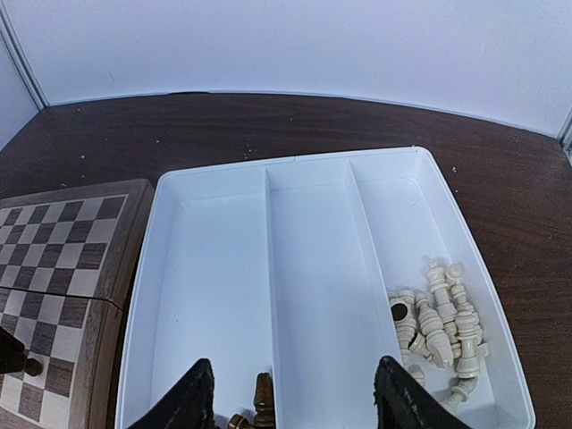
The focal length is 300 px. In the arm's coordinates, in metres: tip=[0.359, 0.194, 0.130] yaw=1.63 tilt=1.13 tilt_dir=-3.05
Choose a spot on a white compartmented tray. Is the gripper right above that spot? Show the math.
White compartmented tray: pixel (273, 259)
Going straight down, the gripper lands at: (310, 403)
Error right in the image ≈ -0.025 m
Error up in the image ≈ 0.109 m
Image right, in the arm's axes = (cos(yaw), sin(yaw)) = (cos(1.63), sin(1.63)) = (-0.059, 0.998)
Image up, in the arm's axes = (-sin(yaw), cos(yaw)) = (-0.998, -0.059)
Move = error right * image right + error up * image up = -0.025 * (-0.059, 0.998) + 0.109 * (-0.998, -0.059) = (-0.107, -0.031) m
Goal = tip + move = (0.359, 0.194) + (-0.107, -0.031) = (0.252, 0.163) m
Distance to move = sqrt((-0.107)^2 + (-0.031)^2) = 0.111 m
Lined up (within 0.02 m)? 0.111 >= 0.02, so no
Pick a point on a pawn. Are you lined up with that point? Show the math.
Pawn: pixel (430, 321)
Going straight down, the gripper lands at: (310, 403)
Error right in the image ≈ 0.089 m
Error up in the image ≈ 0.047 m
Image right, in the arm's axes = (cos(yaw), sin(yaw)) = (cos(1.63), sin(1.63)) = (-0.059, 0.998)
Image up, in the arm's axes = (-sin(yaw), cos(yaw)) = (-0.998, -0.059)
Move = error right * image right + error up * image up = 0.089 * (-0.059, 0.998) + 0.047 * (-0.998, -0.059) = (-0.052, 0.086) m
Goal = tip + move = (0.359, 0.194) + (-0.052, 0.086) = (0.307, 0.280) m
Distance to move = sqrt((-0.052)^2 + 0.086^2) = 0.100 m
Lined up (within 0.02 m)? 0.100 >= 0.02, so no
